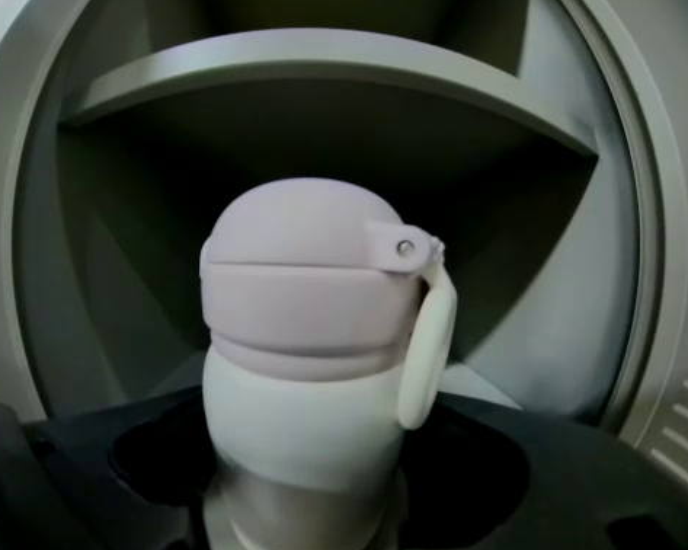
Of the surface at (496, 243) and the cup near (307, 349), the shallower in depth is the cup near (307, 349).
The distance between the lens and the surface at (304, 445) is 5.3 centimeters.
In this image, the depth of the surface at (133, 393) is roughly 10.8 centimeters.
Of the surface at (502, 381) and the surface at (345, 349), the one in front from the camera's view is the surface at (345, 349).
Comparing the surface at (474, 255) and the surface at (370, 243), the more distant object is the surface at (474, 255).
